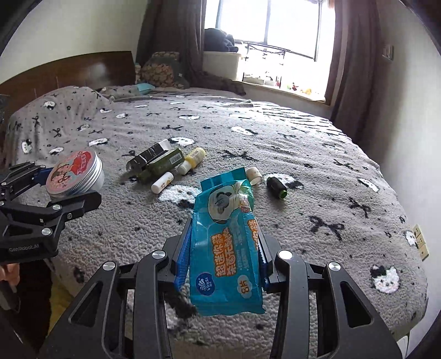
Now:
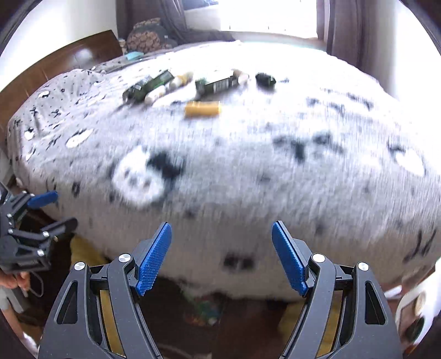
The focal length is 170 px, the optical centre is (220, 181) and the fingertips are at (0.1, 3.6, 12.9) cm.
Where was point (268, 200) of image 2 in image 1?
[260, 340]
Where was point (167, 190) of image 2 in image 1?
[180, 324]
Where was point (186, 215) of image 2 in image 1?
[197, 343]
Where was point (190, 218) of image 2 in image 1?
[200, 345]
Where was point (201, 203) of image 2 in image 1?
[210, 337]
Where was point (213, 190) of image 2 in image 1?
[220, 330]
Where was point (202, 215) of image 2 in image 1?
[210, 344]
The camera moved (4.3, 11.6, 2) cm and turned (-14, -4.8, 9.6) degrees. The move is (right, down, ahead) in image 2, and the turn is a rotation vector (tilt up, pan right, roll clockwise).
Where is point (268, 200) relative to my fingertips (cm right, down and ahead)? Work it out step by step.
Same point in image 1: (260, 340)
Lens distortion: too large to triangulate
Depth by eye: about 13.6 cm
Right of the camera: about 4.0 cm
Down from the camera: about 1.5 cm
From the fingertips = (right, down, depth) - fingertips = (4.0, 1.5, 13.6) - (0.1, 3.6, 12.9) = (3.9, -2.1, 0.7) cm
If I closed now, would that point be between the fingertips? no
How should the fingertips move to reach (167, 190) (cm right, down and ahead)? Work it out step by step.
Same point in image 1: (180, 324)
Lens distortion: too large to triangulate
Depth by eye: about 15.4 cm
Right of the camera = (x - centre x) * depth / focal length = (167 - 220) * 15.4 / 170 = -4.8 cm
Down from the camera = (y - centre y) * depth / focal length = (190 - 181) * 15.4 / 170 = 0.8 cm
From the fingertips = (right, down, depth) - fingertips = (-4.8, 0.8, 15.4) - (0.1, 3.6, 12.9) = (-4.9, -2.8, 2.5) cm
If I closed now, would that point be between the fingertips? no
